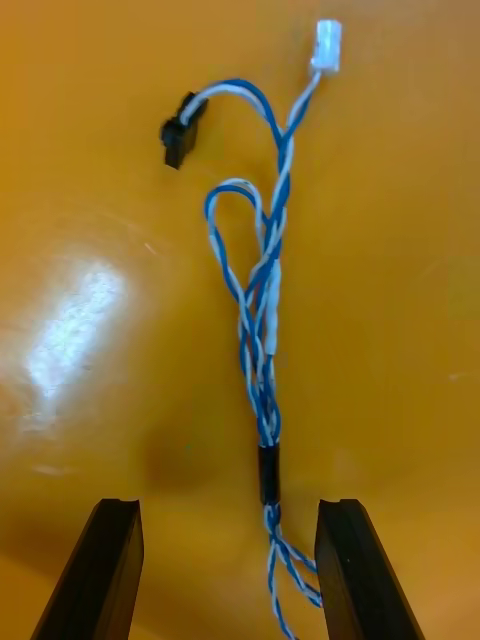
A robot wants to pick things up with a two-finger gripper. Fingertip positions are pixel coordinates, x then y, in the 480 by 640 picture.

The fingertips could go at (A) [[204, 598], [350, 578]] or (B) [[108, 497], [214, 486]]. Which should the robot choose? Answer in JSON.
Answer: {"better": "A", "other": "misses"}

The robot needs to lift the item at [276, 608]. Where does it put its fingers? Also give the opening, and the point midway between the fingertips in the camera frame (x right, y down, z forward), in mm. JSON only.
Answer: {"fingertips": [[235, 585], [312, 576]], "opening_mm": 25, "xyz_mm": [14, 83, 124]}

